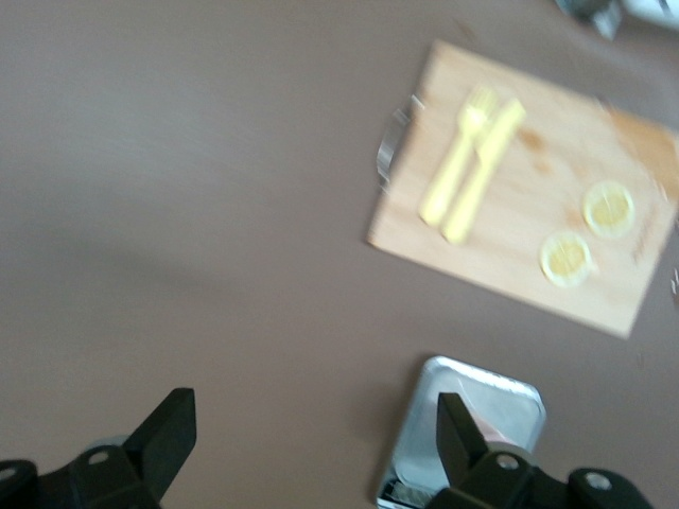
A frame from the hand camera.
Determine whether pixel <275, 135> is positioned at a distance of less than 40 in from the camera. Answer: Yep.
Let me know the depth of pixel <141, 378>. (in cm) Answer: 48 cm.
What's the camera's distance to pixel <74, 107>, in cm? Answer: It's 46 cm away.
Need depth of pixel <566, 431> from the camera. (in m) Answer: Around 0.50 m.
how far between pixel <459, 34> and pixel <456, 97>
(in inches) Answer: Straight line: 3 in.
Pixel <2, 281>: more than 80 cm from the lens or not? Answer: Nope.
